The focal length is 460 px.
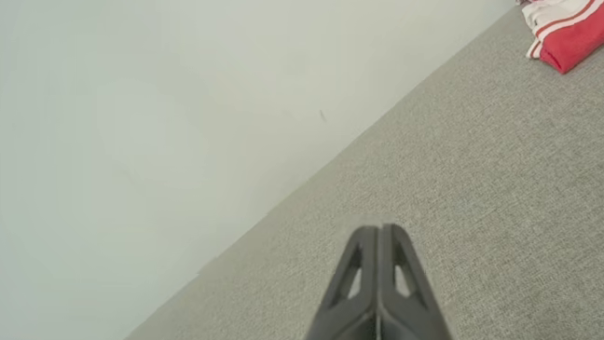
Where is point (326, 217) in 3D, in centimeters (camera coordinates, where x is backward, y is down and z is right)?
(-37.9, 3.9, 2.0)

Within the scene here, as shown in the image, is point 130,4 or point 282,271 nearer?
point 282,271

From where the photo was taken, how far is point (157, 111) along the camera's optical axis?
0.683 m

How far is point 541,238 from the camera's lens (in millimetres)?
197

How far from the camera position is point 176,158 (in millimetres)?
712

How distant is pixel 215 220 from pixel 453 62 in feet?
1.521

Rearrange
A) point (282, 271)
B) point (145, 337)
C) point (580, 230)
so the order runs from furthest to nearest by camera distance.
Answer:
point (145, 337) > point (282, 271) > point (580, 230)

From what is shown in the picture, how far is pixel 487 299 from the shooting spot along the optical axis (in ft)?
0.648

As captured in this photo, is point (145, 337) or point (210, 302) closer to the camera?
point (210, 302)

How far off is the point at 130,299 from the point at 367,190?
0.633 meters

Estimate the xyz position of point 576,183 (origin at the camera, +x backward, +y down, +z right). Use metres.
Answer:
(-0.201, 0.005, 0.131)

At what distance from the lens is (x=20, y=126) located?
2.349 ft

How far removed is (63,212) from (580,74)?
746 millimetres

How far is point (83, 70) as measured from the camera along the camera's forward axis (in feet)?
2.194

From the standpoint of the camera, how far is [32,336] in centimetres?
90.7

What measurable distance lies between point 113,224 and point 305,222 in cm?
47.2

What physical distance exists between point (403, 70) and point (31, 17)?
458mm

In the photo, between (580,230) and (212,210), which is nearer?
(580,230)

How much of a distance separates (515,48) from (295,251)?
9.24 inches

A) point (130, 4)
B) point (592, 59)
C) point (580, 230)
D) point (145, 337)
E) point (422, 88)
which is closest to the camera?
point (580, 230)

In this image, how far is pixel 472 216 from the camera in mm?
241

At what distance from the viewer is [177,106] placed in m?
0.675

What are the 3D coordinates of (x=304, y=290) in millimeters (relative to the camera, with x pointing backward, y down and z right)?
(-324, 85, 1)
